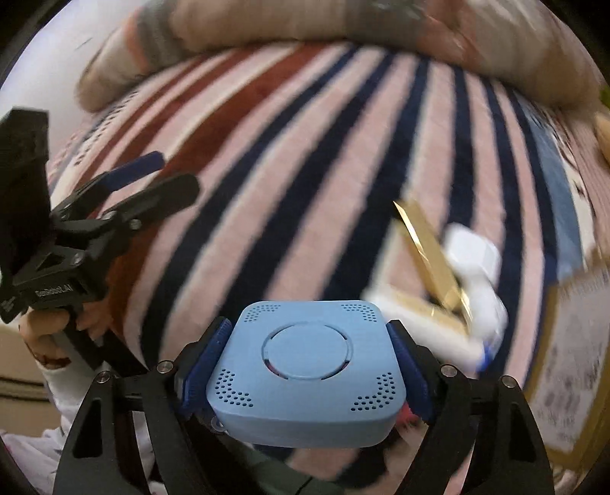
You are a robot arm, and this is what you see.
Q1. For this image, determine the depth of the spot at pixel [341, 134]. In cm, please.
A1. 21.6 centimeters

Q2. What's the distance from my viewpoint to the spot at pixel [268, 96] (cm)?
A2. 26.2 centimeters

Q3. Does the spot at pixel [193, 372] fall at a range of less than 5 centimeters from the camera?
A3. no

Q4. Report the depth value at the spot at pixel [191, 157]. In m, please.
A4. 0.235 meters

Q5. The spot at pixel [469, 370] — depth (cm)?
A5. 12.3 centimeters

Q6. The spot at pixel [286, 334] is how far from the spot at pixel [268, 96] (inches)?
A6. 12.1 inches

